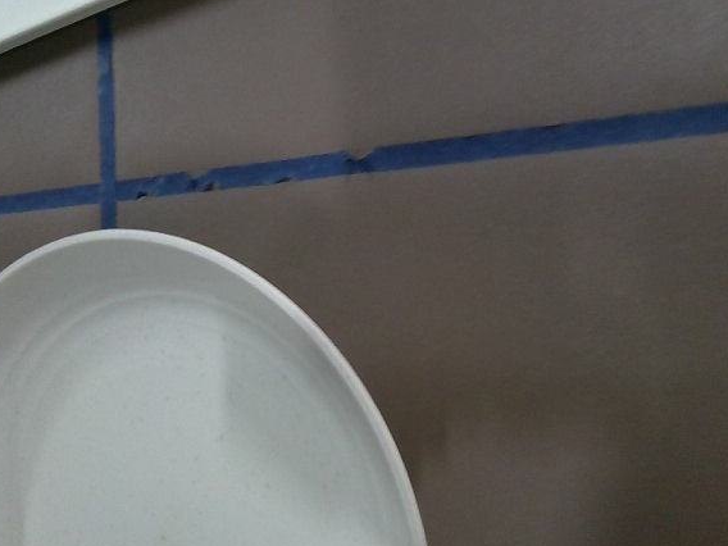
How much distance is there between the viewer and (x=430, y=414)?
22.1 centimetres

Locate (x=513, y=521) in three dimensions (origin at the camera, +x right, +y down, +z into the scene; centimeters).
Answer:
(5.3, 8.8, 20.9)

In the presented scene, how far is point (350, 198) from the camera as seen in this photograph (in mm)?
236

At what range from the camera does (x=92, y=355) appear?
20.7 cm

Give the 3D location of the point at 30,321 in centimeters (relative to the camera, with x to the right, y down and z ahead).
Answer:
(-11.5, 1.7, 20.5)

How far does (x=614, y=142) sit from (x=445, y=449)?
4.87 inches

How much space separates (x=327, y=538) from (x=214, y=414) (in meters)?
0.052

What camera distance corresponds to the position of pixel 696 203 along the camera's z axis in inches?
7.45

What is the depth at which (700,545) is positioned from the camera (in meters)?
0.186

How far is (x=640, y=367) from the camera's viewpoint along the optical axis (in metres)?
0.194

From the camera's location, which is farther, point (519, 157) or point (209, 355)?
point (519, 157)

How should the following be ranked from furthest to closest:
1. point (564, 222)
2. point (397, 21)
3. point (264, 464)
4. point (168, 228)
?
point (168, 228)
point (397, 21)
point (564, 222)
point (264, 464)

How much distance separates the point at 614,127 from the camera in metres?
0.199

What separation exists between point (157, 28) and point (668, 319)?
0.247 meters

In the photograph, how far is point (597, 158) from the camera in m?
0.201

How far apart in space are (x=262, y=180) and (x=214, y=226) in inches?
1.20

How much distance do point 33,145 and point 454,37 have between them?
220 millimetres

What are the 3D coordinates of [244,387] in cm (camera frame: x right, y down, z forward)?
(-3.8, 3.6, 18.7)

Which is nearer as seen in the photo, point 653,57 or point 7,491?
point 653,57

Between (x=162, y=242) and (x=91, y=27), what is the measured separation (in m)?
0.171

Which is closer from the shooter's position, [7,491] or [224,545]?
[224,545]

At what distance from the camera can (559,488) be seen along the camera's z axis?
20.3 cm

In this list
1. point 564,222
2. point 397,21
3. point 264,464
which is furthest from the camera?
point 397,21
